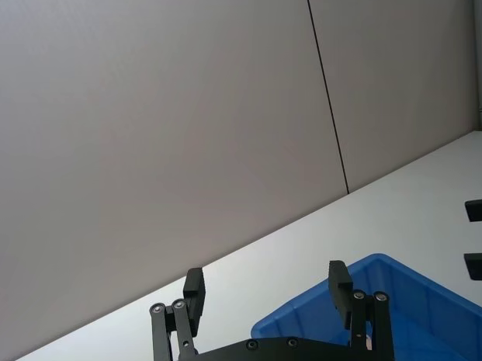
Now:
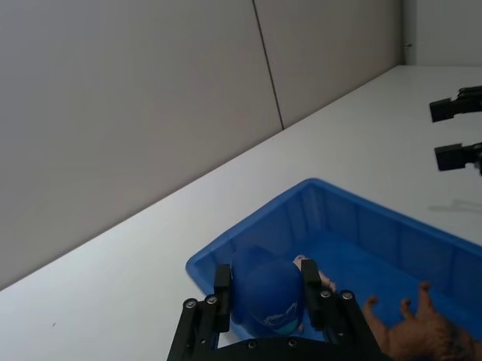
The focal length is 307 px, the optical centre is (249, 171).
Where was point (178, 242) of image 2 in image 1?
[241, 302]
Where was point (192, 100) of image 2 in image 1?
[263, 164]
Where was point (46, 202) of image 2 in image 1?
[130, 249]
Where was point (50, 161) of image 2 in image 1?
[137, 214]
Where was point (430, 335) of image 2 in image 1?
out of view
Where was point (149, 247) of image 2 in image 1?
[214, 303]
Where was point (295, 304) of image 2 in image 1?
moved
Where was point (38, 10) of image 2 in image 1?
[147, 92]
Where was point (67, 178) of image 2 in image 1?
[149, 230]
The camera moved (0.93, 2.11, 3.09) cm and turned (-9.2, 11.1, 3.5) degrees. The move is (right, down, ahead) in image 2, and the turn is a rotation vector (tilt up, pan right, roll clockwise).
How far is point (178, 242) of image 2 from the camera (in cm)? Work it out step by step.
In image 1: (241, 302)
Lens distortion: small
With the camera's turn undone = (241, 302) rotated by (9.2, -11.1, -3.5) degrees = (189, 251)
Disparity in x = 189 - 178 = 11 px
Pixels from centre = 189 - 249 = -60 px
Depth = (focal length * move right - pixels from centre * move ahead) / disparity = (307 * 0.93 - (-60) * 3.09) / 11 = (285.51 - (-185.4)) / 11 = 470.91 / 11 = 42.8 cm
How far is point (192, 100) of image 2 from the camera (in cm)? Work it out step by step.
In image 1: (263, 164)
Lens distortion: small
With the camera's turn undone = (263, 164) rotated by (9.2, -11.1, -3.5) degrees = (201, 115)
Disparity in y = 115 - 100 = 15 px
Pixels from centre = 115 - 171 = -56 px
Depth = (focal length * move down - pixels from centre * move ahead) / disparity = (307 * 2.11 - (-56) * 3.09) / 15 = (647.77 - (-173.04)) / 15 = 820.81 / 15 = 54.7 cm
